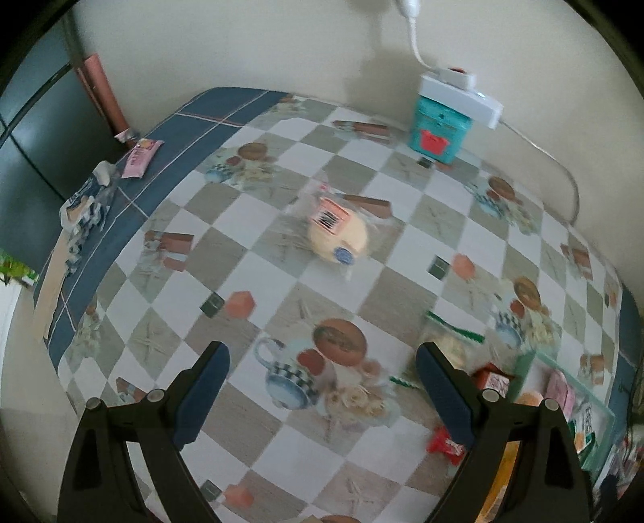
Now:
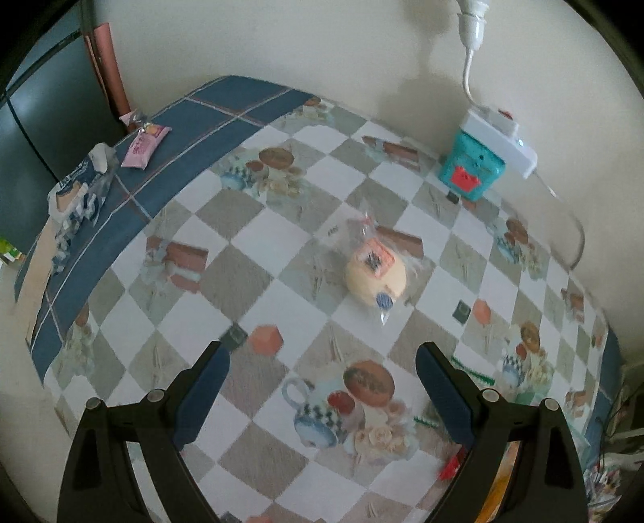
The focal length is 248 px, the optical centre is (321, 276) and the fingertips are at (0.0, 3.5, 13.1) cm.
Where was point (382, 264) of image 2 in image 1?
[337, 221]
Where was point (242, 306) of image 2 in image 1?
[220, 277]
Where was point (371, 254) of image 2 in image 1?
[326, 213]
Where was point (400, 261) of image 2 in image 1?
[357, 217]
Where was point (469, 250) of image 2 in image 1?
[445, 208]
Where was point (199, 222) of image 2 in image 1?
[186, 213]
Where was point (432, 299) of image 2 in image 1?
[404, 257]
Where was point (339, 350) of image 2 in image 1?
[307, 309]
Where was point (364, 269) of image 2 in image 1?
[321, 228]
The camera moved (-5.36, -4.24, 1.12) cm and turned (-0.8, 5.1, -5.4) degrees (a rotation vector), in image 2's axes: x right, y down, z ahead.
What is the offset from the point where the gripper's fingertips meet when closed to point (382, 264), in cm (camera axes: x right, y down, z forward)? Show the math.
Same point in image 1: (337, 221)
Lens distortion: small
With the camera's turn undone = (337, 221) rotated by (0.8, -5.1, 5.4) degrees = (320, 218)
Parallax in x = 320 - 382 = -62 px
Pixels from centre = 320 - 321 = -1 px
Depth = (focal length × move right - pixels from centre × move ahead) / parallax = (248 × (-5.36) - (-1) × 1.12) / (-62) = (-1329.28 - (-1.12)) / (-62) = -1328.16 / (-62) = 21.4 cm
Right of the camera ≈ 5.5 cm
Down from the camera ≈ -1.1 cm
From the fingertips = (right, down, depth) - fingertips = (5.5, -1.1, 21.4) - (0.0, 3.5, 13.1) = (5.5, -4.6, 8.3) cm
Between the fingers? no
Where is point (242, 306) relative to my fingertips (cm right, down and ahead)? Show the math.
Same point in image 1: (220, 277)
Lens distortion: too large to triangulate
Estimated depth ≈ 22.9 cm
Right of the camera ≈ -7.6 cm
Down from the camera ≈ 2.9 cm
From the fingertips = (right, down, depth) - fingertips = (-7.6, 2.9, 22.9) - (0.0, 3.5, 13.1) = (-7.6, -0.6, 9.8) cm
Between the fingers? no
